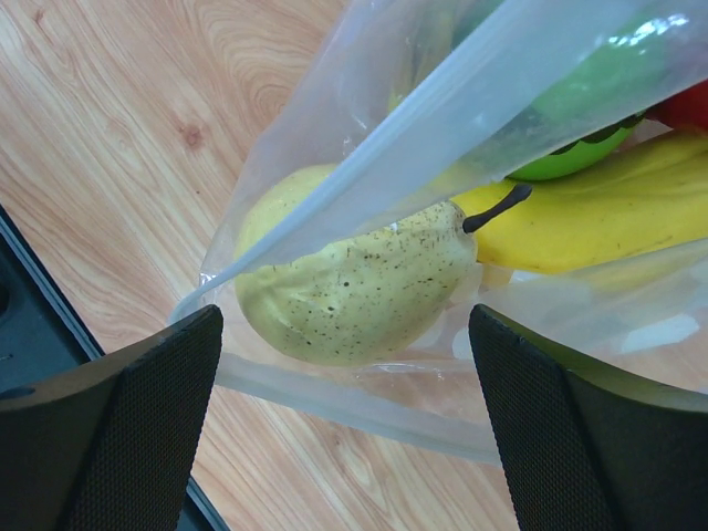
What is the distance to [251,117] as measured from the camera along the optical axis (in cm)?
24.2

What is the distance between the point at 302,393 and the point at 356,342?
0.10 m

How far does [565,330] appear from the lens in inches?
8.38

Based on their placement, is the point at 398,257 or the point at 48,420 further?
the point at 398,257

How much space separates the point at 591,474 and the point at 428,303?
0.07m

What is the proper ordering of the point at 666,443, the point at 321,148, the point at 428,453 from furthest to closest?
the point at 321,148 → the point at 428,453 → the point at 666,443

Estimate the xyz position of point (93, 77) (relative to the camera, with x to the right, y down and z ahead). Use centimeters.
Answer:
(-15.4, -11.2, 25.6)

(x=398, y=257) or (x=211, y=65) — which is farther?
(x=211, y=65)

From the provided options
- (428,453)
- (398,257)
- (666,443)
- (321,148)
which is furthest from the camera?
(321,148)

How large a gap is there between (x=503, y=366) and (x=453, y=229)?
0.162ft

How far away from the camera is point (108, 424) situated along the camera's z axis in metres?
0.08

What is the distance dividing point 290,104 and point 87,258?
0.15 m

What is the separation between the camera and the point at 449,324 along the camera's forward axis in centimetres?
22.0

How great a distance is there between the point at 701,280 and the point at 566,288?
0.06 m

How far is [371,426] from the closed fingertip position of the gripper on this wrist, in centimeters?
9.6

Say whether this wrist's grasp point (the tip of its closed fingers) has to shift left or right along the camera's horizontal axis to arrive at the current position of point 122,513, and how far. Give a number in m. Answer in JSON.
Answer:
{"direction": "left", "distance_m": 0.045}

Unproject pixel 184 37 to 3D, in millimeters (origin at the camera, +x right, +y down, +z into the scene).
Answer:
(-98, -134, 252)

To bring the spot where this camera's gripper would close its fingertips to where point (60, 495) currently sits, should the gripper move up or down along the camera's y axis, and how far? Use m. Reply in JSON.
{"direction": "down", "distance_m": 0.017}

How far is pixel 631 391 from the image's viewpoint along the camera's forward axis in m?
0.08

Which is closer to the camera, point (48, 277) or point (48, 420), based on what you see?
point (48, 420)

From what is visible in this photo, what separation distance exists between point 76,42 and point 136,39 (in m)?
0.04

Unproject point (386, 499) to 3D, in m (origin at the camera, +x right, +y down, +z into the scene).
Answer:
(0.019, 0.120, 0.216)

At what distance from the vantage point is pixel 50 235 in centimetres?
25.0

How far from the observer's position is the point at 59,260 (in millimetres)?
247

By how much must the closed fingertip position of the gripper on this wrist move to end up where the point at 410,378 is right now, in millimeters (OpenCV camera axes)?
(33, 39, 71)

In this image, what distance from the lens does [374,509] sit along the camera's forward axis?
216 mm

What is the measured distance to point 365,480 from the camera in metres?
0.22
